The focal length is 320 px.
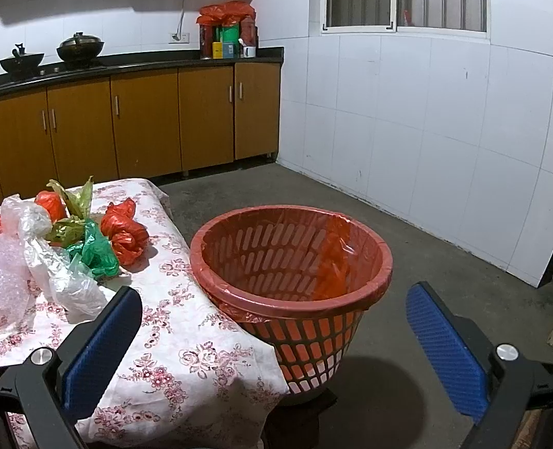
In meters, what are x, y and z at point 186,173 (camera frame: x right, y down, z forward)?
(-0.599, -0.332, 2.050)

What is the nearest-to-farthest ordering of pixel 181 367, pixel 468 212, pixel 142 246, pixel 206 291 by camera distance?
pixel 181 367
pixel 206 291
pixel 142 246
pixel 468 212

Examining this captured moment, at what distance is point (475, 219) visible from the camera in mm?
1243

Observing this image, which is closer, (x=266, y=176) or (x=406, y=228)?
(x=406, y=228)

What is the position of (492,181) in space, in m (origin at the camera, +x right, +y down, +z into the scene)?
(0.926, -0.164, 1.126)

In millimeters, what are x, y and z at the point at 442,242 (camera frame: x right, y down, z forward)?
(804, 102, 1399)

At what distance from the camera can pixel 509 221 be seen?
3.584 ft

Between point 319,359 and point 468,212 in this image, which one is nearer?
point 319,359

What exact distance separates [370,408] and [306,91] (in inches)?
71.82

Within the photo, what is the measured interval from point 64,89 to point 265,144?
1.44 m

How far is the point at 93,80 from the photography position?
1410 mm

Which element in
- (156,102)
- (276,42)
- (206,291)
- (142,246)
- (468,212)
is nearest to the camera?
(206,291)

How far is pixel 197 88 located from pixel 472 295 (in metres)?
1.84

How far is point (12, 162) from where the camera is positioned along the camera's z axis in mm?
1296

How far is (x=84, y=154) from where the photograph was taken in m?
1.56

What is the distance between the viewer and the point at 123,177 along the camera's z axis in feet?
5.77

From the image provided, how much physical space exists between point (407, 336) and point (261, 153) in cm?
172.1

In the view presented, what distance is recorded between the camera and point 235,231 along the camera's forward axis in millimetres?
533

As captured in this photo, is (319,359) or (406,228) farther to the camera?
(406,228)

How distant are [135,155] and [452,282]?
5.888 ft

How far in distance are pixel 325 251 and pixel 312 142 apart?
1.57 metres

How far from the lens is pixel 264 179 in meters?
2.11

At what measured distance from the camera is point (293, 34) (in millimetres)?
1873
